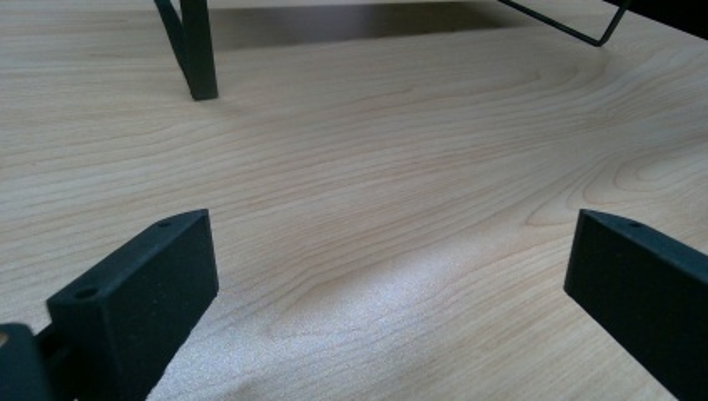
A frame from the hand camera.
1. Is point [22, 294] nearer to the camera than point [445, 233], or the other way round?
point [22, 294]
2. Give me the range from the camera to point [408, 238].
~0.202m
3. In this photo, does point [311, 152] lie less than 0.1m from the point the shot was taken from?
nope
4. Let me know the depth of point [455, 360].
~0.157m
